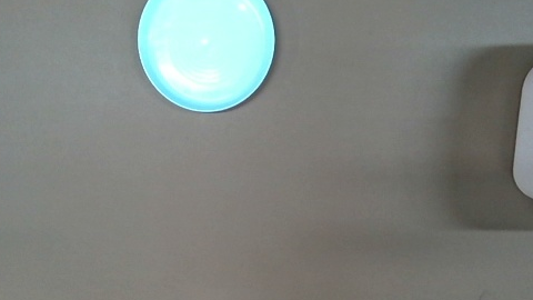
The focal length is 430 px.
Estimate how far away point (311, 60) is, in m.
0.593
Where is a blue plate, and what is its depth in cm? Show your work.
Location: (207, 28)
Edge pixels: (138, 40), (274, 40)
Apparent size = 274 - 138 = 136 px
Physical size ~ 18.5 cm
Depth = focal length * physical size / apparent size = 430 * 18.5 / 136 = 58.5 cm
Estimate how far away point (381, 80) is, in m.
0.594
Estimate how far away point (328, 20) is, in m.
0.581
